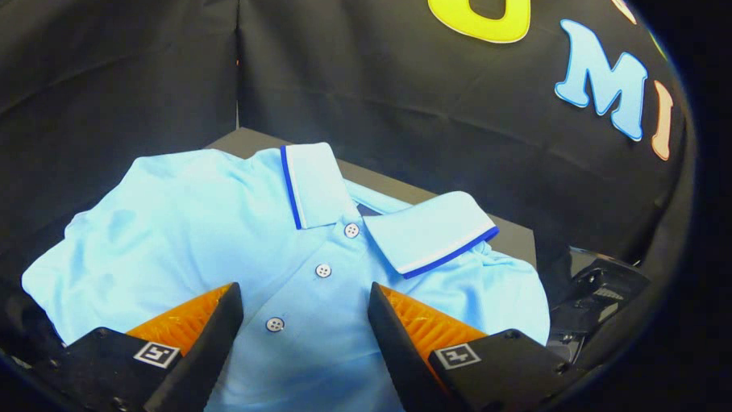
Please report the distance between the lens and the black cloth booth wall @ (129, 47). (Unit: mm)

282 mm

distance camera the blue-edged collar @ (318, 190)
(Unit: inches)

7.9 in

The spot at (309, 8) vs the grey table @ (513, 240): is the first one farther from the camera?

Yes

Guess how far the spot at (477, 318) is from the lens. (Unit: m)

0.150 m

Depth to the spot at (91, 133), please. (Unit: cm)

31.5 cm

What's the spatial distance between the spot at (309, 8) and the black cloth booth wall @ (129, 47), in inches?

17.7 in

